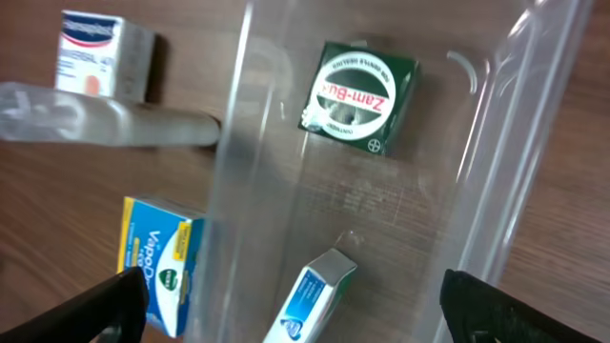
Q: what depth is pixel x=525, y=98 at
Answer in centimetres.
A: 19.3 cm
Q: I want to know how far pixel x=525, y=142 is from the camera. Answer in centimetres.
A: 19.4 cm
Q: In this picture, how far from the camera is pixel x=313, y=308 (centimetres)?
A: 19.3 cm
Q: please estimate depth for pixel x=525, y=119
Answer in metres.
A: 0.194 m
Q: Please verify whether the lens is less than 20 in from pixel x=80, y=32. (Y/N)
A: Y
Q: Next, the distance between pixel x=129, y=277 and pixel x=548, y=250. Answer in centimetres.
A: 23.1 cm
